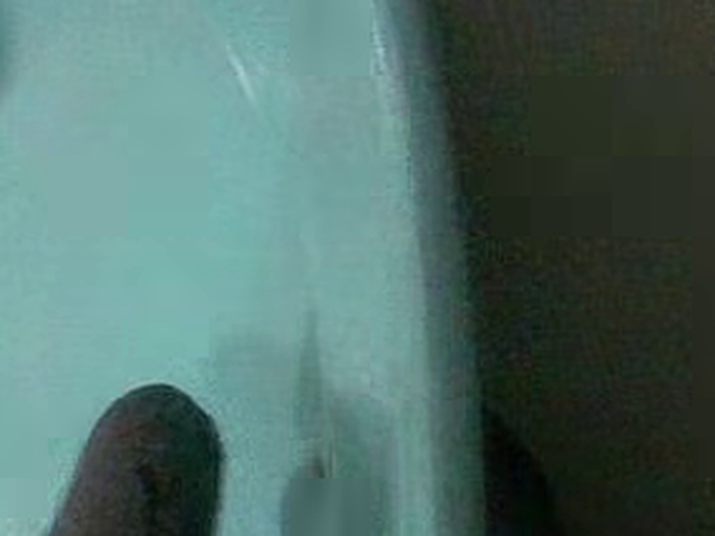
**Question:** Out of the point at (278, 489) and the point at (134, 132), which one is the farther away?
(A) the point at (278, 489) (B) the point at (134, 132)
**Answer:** B

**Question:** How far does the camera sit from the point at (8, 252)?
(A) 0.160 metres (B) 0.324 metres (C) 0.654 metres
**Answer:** A

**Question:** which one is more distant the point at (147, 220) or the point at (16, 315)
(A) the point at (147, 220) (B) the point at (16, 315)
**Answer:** B

